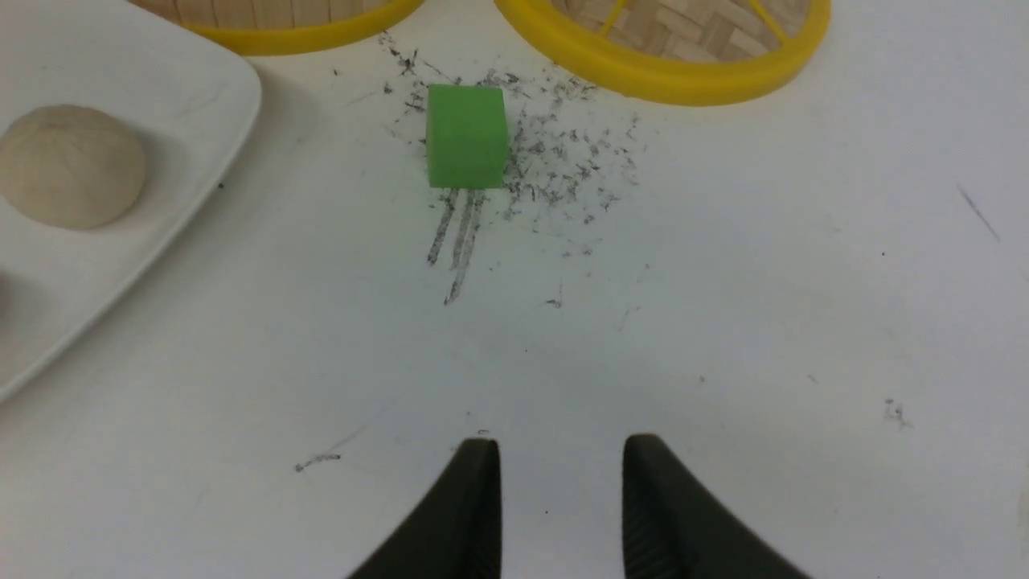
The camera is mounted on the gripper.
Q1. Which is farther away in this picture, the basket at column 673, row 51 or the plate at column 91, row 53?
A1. The basket.

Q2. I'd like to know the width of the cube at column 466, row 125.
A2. About 3.7 centimeters.

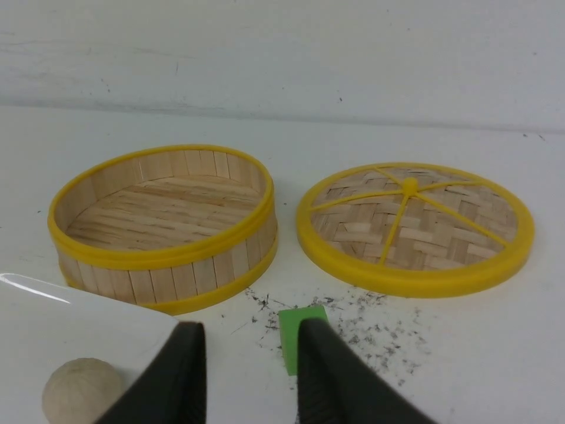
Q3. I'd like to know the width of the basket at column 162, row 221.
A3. About 19.8 centimeters.

